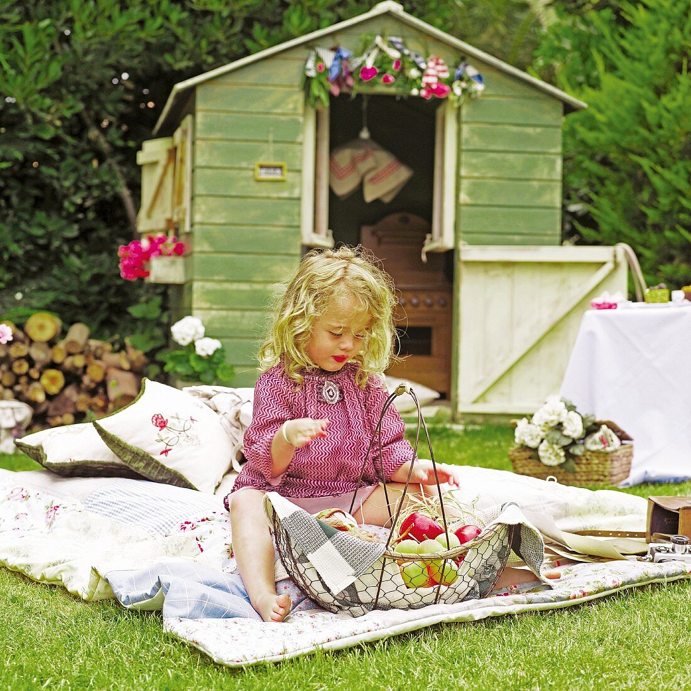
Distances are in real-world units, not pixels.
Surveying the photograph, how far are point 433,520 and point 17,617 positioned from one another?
108 centimetres

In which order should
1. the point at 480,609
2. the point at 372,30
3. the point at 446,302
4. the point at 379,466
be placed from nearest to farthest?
the point at 480,609 < the point at 379,466 < the point at 372,30 < the point at 446,302

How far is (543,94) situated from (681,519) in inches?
175

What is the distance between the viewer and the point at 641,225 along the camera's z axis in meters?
7.93

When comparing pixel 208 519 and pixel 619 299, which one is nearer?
pixel 208 519

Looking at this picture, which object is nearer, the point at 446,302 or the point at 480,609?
the point at 480,609

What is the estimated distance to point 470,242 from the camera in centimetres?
664

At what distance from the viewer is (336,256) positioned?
2791 mm

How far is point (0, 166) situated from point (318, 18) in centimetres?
302

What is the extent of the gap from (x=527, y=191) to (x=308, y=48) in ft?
6.06

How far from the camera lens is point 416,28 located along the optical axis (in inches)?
257

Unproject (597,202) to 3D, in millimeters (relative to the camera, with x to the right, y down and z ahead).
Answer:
(2200, -1250, 8141)

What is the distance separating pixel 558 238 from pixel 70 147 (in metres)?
3.82

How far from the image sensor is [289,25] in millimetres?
7453

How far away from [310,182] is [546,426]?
2811 mm

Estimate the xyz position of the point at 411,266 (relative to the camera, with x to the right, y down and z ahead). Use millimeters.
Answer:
(576, -691, 8164)

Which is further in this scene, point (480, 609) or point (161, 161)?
point (161, 161)

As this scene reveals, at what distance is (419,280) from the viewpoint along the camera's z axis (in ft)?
26.5

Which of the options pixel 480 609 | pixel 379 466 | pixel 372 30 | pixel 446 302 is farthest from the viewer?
pixel 446 302

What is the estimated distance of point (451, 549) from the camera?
7.01 feet

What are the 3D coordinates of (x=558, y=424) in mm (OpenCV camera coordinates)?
(1035, 383, 4520)

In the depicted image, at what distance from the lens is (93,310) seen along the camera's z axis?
746 cm

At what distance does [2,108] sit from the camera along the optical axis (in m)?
6.76
